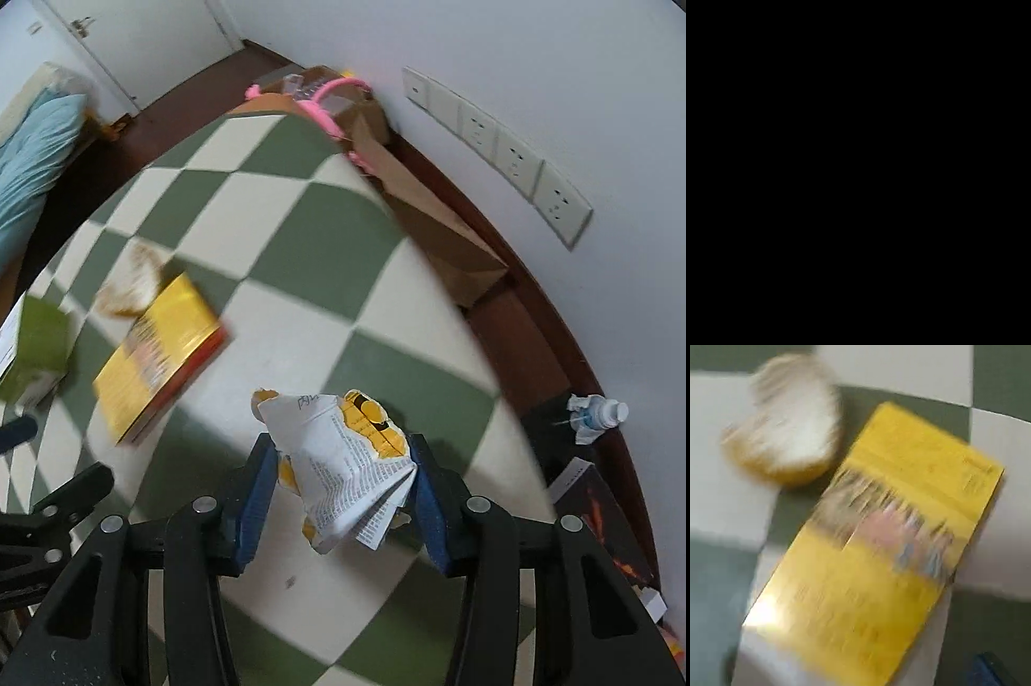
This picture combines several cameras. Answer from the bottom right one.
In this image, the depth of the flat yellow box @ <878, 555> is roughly 14.5 cm.
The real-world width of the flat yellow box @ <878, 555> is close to 6.0 cm.
